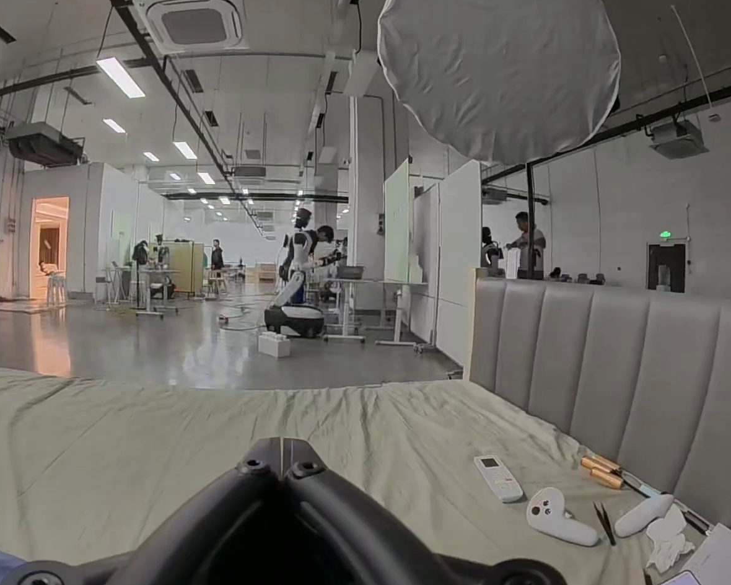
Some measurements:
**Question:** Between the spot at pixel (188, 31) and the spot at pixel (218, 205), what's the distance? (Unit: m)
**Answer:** 4.55 m

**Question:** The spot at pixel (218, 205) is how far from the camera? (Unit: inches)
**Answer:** 269 in

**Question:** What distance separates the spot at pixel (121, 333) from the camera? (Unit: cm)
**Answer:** 356 cm

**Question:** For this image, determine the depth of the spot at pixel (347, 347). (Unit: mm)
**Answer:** 3810 mm

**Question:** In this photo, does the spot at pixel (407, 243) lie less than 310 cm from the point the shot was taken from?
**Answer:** no

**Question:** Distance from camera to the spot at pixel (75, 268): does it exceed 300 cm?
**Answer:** yes

